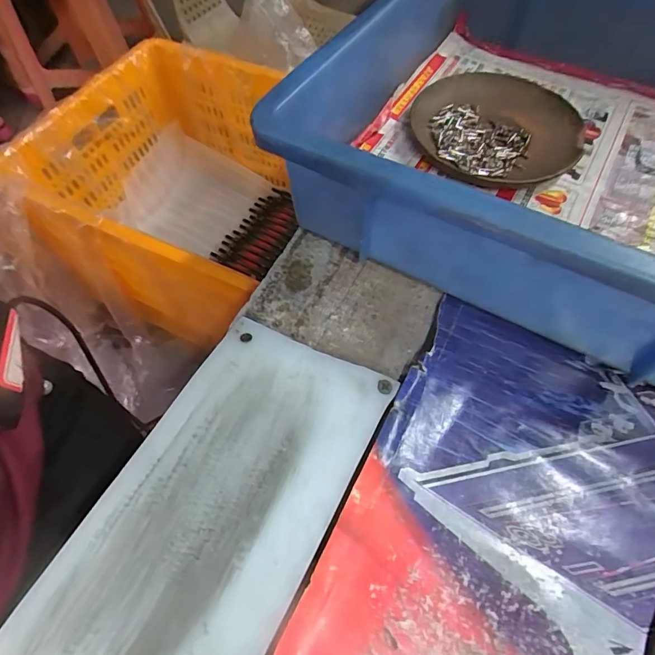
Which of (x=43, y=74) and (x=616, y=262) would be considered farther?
(x=43, y=74)

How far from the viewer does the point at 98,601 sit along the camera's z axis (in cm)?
17.3

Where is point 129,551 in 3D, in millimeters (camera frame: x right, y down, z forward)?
(-82, 93, 182)

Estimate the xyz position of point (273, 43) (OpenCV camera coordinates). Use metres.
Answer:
(-0.077, -0.402, 0.619)

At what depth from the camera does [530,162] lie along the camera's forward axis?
0.971ft

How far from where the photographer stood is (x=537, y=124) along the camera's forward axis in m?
0.323

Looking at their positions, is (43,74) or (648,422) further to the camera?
(43,74)

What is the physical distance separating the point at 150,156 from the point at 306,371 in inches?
26.49

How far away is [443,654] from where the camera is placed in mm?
170

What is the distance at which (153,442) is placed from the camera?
0.671 feet

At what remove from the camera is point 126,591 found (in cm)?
17.5

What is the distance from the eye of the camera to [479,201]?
184 millimetres

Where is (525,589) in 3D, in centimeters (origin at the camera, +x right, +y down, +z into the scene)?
(8.2, 10.9, 18.1)

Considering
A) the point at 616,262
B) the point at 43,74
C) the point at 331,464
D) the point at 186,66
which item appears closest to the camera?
the point at 616,262

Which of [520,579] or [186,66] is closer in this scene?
[520,579]

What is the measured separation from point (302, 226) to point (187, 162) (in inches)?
23.82

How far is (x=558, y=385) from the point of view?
228 mm

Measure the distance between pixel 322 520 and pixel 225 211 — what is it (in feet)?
2.260

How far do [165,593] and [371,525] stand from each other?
88 mm

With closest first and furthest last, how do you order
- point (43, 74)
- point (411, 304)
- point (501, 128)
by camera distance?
point (411, 304)
point (501, 128)
point (43, 74)

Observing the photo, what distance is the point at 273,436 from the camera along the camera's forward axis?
0.206 m

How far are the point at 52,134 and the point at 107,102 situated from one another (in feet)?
0.297

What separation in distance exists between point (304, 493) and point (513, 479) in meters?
0.098
